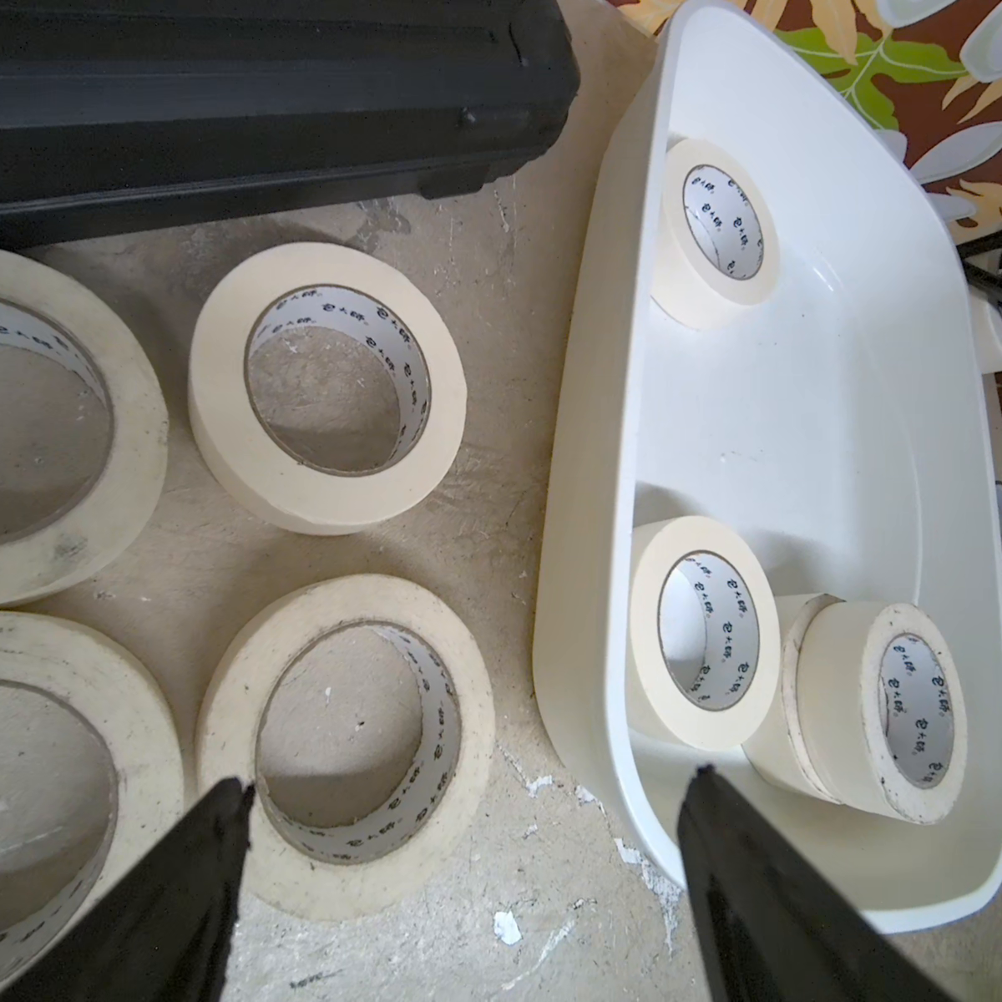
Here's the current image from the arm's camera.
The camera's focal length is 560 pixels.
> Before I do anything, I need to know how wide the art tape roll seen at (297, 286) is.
About 115 mm across.
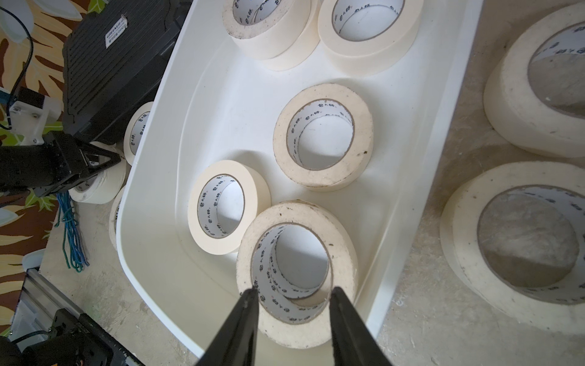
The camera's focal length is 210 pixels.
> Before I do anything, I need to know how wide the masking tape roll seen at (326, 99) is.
About 116 mm across.
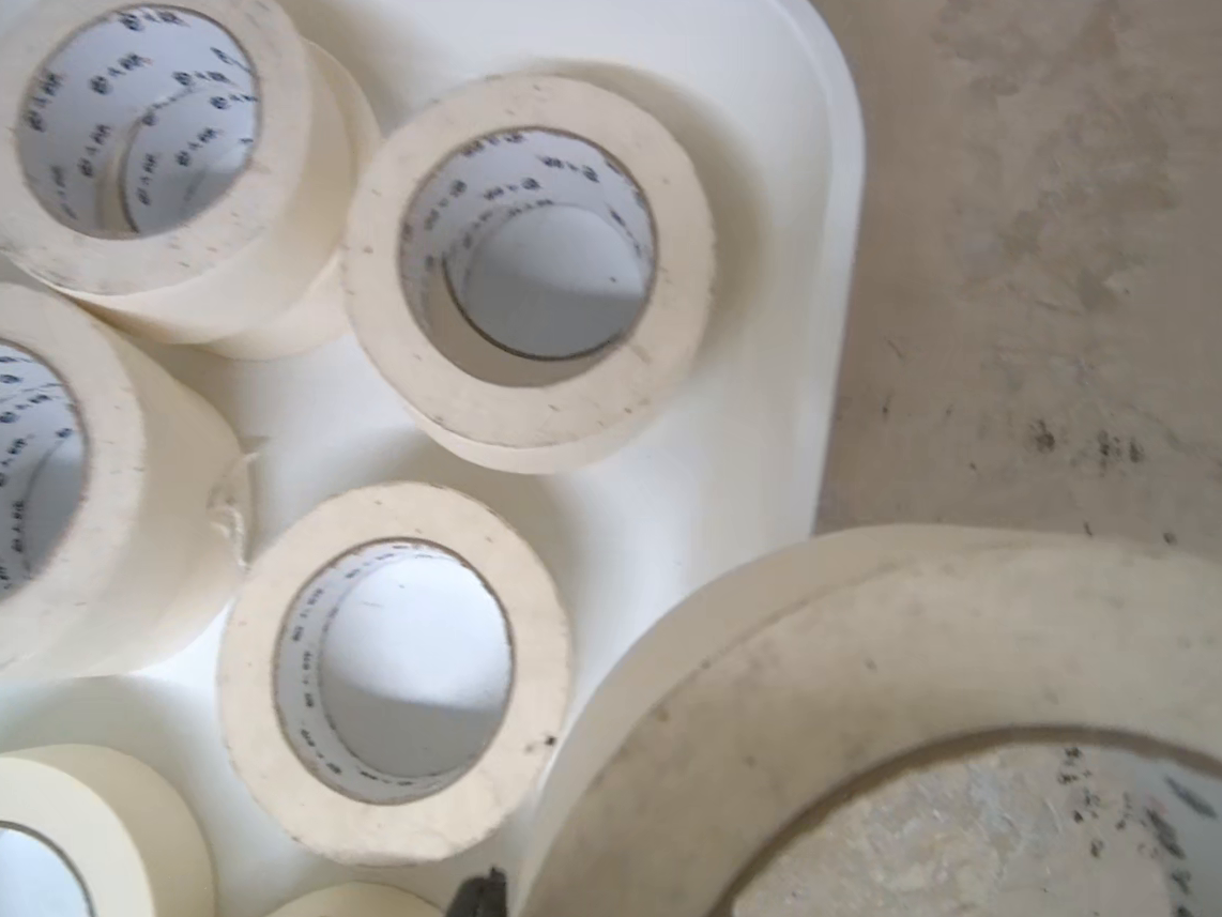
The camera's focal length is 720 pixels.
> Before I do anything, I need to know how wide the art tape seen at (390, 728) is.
About 116 mm across.
